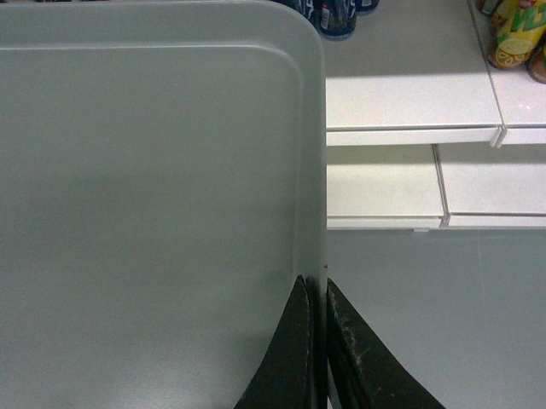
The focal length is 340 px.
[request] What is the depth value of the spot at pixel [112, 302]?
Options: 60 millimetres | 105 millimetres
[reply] 105 millimetres
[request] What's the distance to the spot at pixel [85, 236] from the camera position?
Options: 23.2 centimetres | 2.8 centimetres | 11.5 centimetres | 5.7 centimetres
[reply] 11.5 centimetres
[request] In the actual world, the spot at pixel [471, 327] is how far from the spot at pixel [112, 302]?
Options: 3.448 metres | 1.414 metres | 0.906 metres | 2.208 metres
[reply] 0.906 metres
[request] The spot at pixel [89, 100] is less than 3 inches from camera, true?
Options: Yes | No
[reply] No
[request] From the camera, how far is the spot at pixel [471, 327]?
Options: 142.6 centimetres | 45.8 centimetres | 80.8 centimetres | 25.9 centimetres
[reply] 80.8 centimetres
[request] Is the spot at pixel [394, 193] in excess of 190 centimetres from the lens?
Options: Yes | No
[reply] No
